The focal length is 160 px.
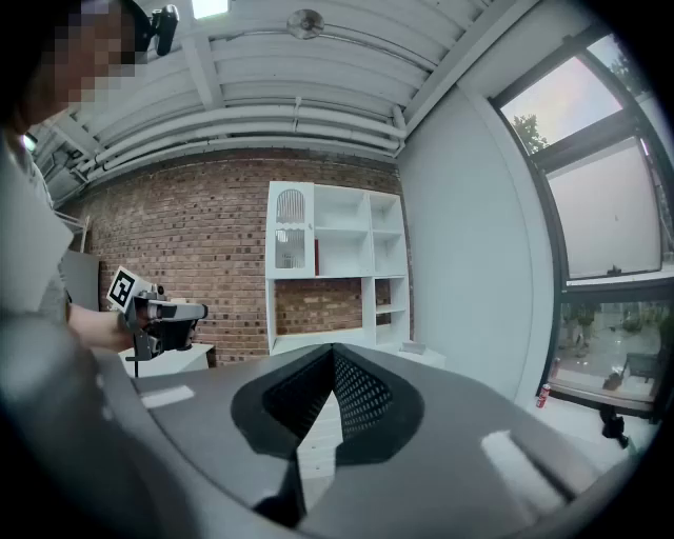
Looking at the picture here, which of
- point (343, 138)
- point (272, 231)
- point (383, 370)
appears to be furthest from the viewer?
point (343, 138)

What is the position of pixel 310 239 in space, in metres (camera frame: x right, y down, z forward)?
(-0.164, -0.171, 0.990)

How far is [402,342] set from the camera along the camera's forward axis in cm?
98.8

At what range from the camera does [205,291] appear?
107.6cm

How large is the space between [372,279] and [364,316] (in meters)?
0.331

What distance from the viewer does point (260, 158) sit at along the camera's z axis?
1279 mm

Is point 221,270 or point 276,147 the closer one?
point 221,270

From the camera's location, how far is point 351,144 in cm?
133.8

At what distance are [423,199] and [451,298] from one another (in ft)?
3.035

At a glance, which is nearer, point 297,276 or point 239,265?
point 297,276

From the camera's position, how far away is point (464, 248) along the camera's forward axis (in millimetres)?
959

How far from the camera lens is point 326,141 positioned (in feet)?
4.226

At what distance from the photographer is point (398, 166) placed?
5.353 feet

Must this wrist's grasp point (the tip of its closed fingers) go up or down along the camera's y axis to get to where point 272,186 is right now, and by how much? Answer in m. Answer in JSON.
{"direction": "up", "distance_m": 0.591}

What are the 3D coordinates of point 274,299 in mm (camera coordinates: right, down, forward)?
(-492, 265, 1205)

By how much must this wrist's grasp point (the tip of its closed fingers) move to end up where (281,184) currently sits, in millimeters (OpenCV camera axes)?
(-361, -610, 872)

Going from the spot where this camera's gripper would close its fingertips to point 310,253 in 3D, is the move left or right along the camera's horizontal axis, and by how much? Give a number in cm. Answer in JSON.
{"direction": "left", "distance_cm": 15.5}

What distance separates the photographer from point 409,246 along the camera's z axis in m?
1.554

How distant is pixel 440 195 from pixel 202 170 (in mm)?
2213

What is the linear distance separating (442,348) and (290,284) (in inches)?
55.04

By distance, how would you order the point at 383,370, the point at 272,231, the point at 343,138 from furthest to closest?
the point at 343,138 > the point at 272,231 > the point at 383,370

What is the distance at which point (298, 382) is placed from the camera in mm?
68

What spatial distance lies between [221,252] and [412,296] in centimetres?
180.7

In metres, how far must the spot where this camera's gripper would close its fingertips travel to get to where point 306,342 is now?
1.052

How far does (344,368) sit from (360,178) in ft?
5.701

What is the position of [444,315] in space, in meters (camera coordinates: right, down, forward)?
(0.896, 0.403, 1.124)

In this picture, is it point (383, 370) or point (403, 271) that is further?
point (403, 271)
